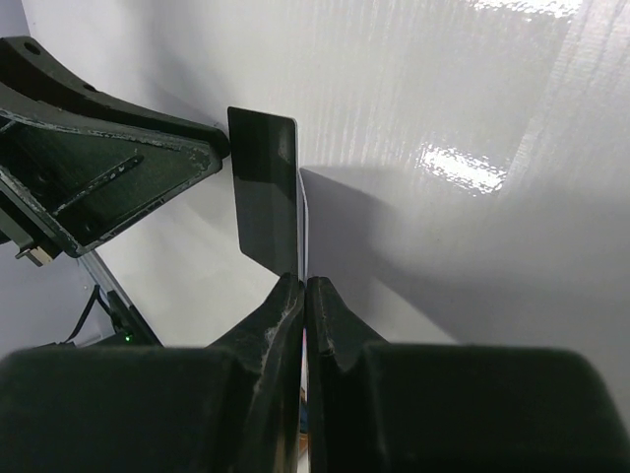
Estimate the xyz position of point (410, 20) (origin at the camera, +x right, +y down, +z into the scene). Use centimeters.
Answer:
(3.0, -6.4, 11.5)

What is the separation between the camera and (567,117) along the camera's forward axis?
0.307 ft

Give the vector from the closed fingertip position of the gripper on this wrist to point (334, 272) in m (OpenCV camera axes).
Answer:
(0.012, -0.001, 0.027)

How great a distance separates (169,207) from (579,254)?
0.270 meters

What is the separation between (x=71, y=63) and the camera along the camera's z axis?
0.378m

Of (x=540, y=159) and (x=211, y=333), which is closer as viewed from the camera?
(x=540, y=159)

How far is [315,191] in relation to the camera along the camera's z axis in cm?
16.9

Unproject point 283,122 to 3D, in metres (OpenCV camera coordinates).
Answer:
(-0.013, -0.049, 0.171)

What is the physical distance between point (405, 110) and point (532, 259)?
0.060m

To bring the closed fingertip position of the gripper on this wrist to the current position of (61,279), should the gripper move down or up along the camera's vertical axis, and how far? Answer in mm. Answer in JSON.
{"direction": "down", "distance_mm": 67}

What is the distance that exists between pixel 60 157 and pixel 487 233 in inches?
7.29

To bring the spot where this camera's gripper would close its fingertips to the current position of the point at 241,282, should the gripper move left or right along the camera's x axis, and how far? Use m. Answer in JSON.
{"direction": "left", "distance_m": 0.043}

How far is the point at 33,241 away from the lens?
18.3 cm

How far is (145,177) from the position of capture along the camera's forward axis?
18.9 centimetres

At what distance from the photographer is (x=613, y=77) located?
0.085 metres

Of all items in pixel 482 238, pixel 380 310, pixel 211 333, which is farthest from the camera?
pixel 211 333

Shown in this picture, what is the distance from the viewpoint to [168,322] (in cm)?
40.2

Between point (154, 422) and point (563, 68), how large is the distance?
10.9cm

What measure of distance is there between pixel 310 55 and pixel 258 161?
2.45 inches

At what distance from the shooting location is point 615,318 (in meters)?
0.099

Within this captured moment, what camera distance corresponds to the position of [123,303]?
20.92 inches

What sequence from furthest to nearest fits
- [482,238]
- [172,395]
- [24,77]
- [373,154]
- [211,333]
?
[211,333] → [24,77] → [373,154] → [482,238] → [172,395]

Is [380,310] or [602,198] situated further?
[380,310]

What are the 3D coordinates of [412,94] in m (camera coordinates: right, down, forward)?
(0.032, -0.044, 0.122)

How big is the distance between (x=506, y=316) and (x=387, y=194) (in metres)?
0.056

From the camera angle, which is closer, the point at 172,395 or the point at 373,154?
the point at 172,395

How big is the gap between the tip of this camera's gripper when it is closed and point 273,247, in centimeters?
6.2
